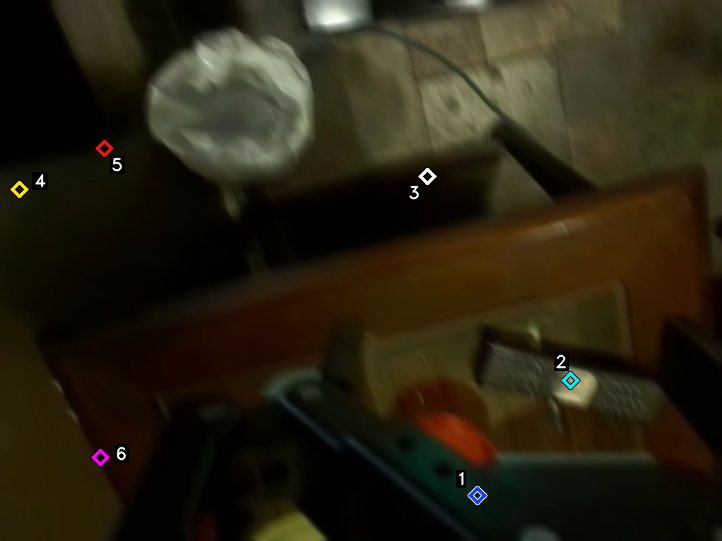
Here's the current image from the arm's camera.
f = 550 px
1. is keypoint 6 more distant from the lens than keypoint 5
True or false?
False
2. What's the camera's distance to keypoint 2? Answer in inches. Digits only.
20.6
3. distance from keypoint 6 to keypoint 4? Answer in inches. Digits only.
11.8
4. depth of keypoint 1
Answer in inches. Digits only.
3.0
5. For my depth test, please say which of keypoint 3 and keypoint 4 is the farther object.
keypoint 3
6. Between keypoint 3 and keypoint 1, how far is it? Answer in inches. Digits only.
44.3
